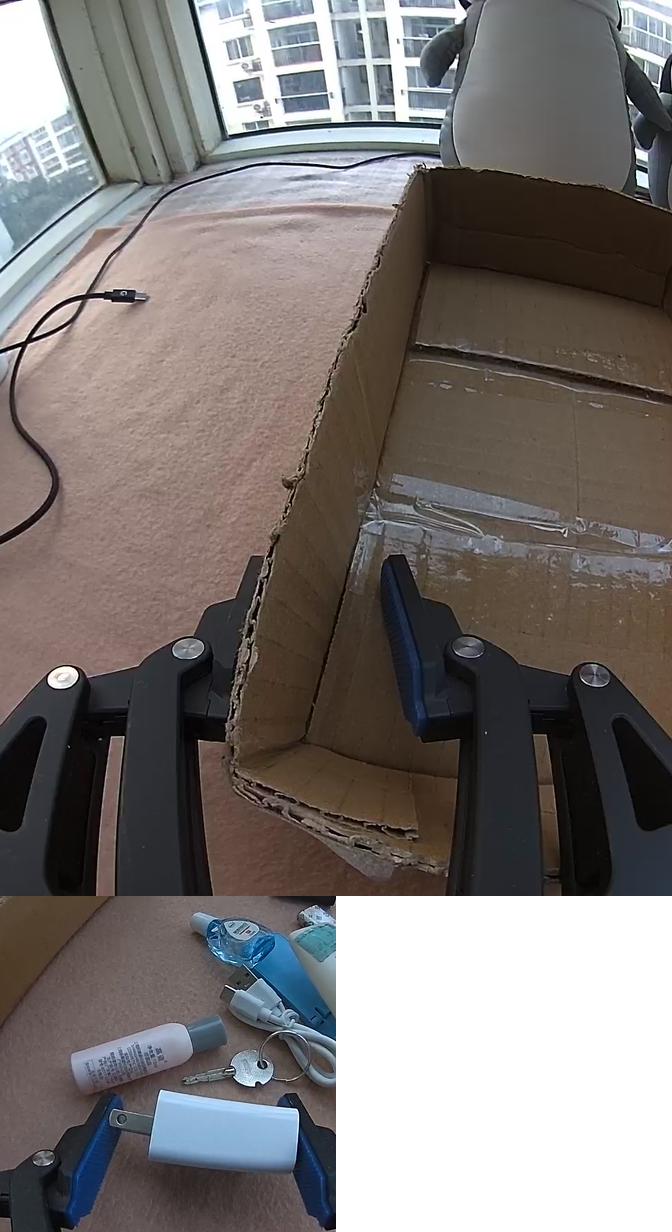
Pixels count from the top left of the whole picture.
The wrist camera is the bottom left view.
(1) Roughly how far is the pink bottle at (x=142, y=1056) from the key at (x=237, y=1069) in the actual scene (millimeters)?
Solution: In the real scene, the pink bottle at (x=142, y=1056) and the key at (x=237, y=1069) are separated by 45 mm, point to point.
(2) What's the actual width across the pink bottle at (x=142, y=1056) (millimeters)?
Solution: Edge to edge, the pink bottle at (x=142, y=1056) spans 19 mm.
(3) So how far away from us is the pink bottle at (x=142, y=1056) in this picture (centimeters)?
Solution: The depth of the pink bottle at (x=142, y=1056) is 12.9 cm.
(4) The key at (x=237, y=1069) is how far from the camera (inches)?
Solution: The key at (x=237, y=1069) appears at a camera distance of 5.6 in.
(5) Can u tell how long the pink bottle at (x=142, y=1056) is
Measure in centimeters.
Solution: In the real world, the longest dimension of the pink bottle at (x=142, y=1056) is about 7.1 cm.
